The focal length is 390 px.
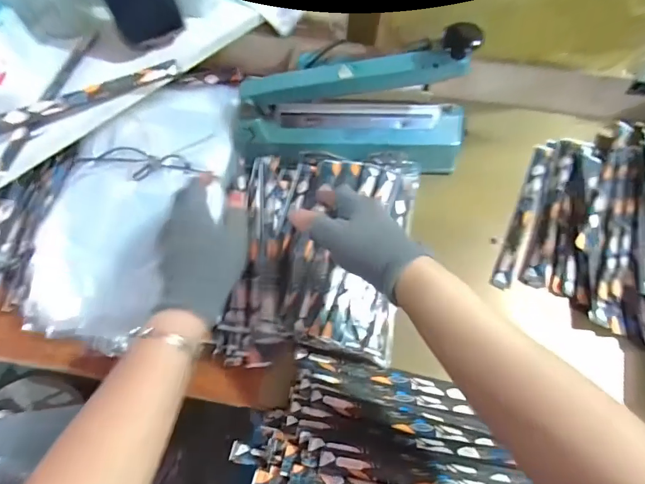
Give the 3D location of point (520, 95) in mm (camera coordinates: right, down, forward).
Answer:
(303, -225, 598)

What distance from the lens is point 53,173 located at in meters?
0.497

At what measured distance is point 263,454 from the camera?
414 mm

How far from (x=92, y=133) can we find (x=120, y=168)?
66 millimetres

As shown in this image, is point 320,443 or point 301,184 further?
point 301,184

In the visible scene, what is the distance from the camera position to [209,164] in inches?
19.88

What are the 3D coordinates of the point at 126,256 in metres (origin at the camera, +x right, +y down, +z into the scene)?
(-0.227, 0.017, 0.452)

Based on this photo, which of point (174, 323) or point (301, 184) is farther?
point (301, 184)

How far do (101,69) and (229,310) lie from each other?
35.5 cm

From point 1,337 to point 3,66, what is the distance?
1.019 ft

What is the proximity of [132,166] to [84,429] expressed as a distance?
1.012 feet

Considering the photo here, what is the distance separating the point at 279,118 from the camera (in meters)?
0.506

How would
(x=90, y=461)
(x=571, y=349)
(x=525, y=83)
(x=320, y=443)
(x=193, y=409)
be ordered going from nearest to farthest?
1. (x=90, y=461)
2. (x=320, y=443)
3. (x=571, y=349)
4. (x=525, y=83)
5. (x=193, y=409)

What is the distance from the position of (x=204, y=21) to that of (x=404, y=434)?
553mm

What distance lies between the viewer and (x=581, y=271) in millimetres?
485

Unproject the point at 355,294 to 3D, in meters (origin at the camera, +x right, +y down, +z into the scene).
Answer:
(0.037, 0.059, 0.443)

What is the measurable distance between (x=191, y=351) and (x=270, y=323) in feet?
0.463

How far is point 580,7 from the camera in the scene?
1.659 feet

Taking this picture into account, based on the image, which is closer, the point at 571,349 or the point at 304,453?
the point at 304,453

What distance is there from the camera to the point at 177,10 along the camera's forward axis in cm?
49.4

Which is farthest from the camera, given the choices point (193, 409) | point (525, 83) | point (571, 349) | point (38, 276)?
point (193, 409)

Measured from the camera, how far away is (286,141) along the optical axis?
1.719ft

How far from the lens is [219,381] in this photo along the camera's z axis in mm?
451
